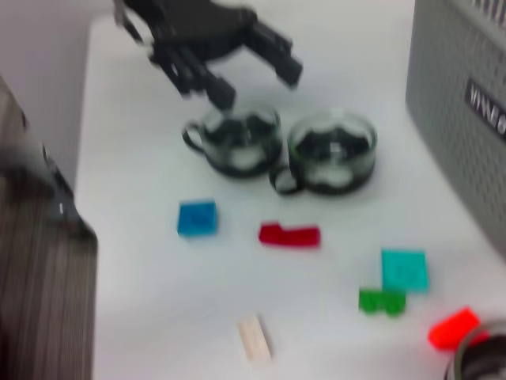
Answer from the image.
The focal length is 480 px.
Sweeping upward from the bottom border of the picture, would the blue block at 405,267 be reached before the cup? -> yes
Suppose a coordinate system puts the blue block at 405,267 at a higher x than the cup. Toward which image side, left or right, does x increase? -> right
If the arm on the image's right takes whichever of the two is further right, which does it take, the blue block at 405,267 or the cup? -> the blue block
